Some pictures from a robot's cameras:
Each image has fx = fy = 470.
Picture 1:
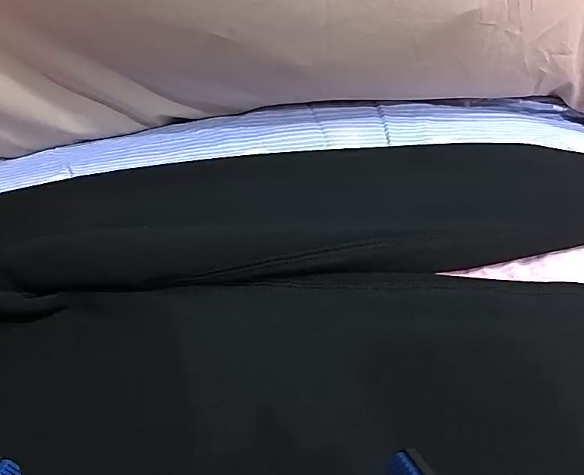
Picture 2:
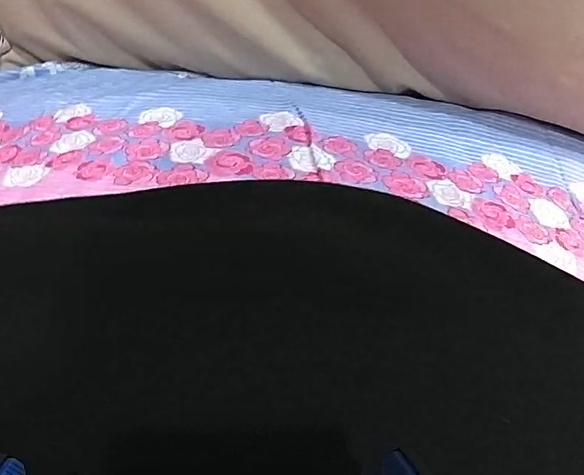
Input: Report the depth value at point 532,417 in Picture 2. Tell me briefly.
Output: Somewhere near 17.8cm.
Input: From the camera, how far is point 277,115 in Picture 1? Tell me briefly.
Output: Roughly 47.5cm from the viewpoint.
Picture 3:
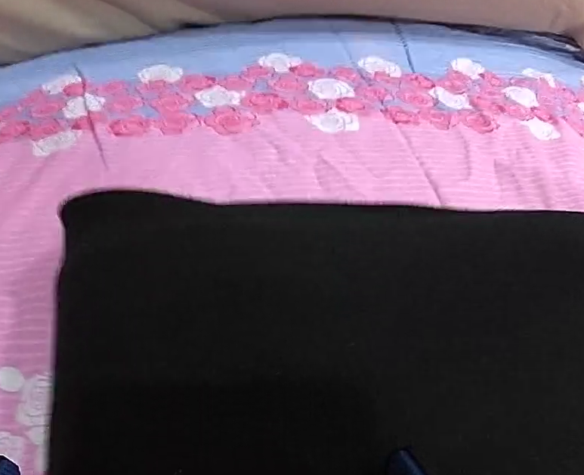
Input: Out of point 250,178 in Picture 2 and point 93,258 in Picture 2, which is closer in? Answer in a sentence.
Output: The nearer one is point 93,258 in Picture 2.
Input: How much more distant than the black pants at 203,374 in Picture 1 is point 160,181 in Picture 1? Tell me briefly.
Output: by 14.5cm
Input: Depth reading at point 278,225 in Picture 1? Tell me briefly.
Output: Depth: 27.1cm.
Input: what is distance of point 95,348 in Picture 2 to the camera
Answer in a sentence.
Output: It's roughly 17.8cm from the lens.
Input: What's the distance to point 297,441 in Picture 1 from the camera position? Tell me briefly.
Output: Close to 18.3cm.
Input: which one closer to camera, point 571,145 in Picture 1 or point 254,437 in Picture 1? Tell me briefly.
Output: Should be point 254,437 in Picture 1.
